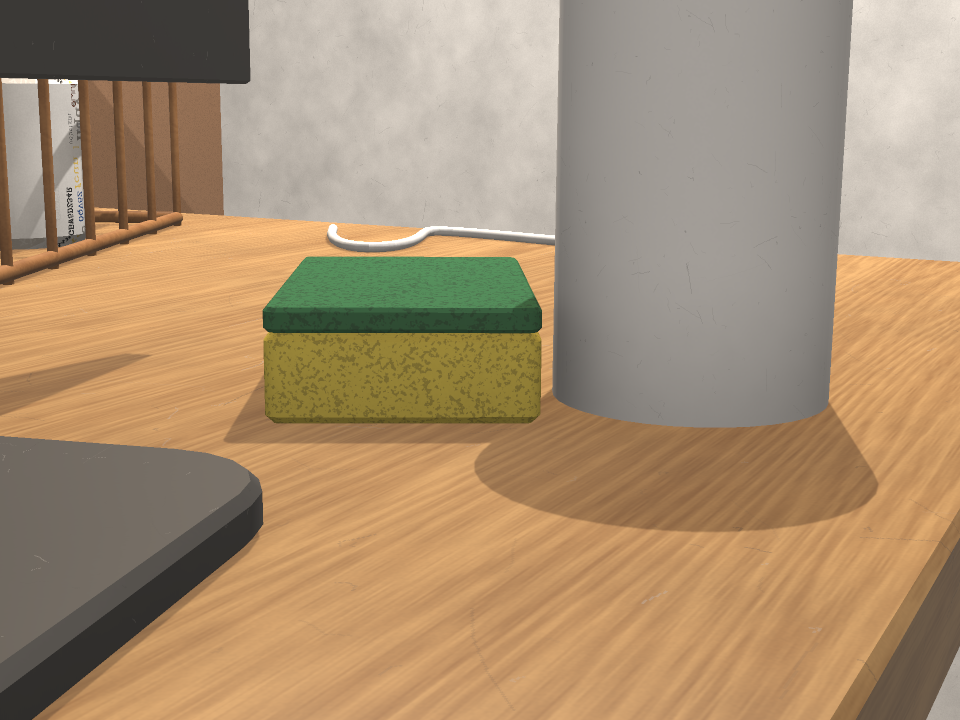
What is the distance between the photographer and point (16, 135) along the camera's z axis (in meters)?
0.636

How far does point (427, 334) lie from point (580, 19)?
0.083 meters

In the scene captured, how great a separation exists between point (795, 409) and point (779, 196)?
0.171ft

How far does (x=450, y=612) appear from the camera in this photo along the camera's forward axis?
199mm

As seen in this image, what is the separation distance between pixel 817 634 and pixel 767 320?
0.128 m

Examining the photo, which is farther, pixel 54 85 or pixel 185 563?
pixel 54 85

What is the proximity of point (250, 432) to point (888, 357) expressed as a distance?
0.201 metres

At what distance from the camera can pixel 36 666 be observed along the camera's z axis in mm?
160

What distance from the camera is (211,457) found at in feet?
0.806

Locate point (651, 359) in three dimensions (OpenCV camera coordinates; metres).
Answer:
(0.041, 0.000, 0.311)

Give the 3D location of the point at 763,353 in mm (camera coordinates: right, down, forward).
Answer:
(67, -2, 310)

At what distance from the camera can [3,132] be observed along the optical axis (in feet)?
1.712

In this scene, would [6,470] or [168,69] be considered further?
[168,69]

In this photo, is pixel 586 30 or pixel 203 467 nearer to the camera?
pixel 203 467

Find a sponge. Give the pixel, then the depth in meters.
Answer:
[403, 342], 0.307 meters

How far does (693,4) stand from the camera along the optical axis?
293 mm

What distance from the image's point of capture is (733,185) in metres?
0.300

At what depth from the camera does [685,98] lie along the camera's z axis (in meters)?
0.297
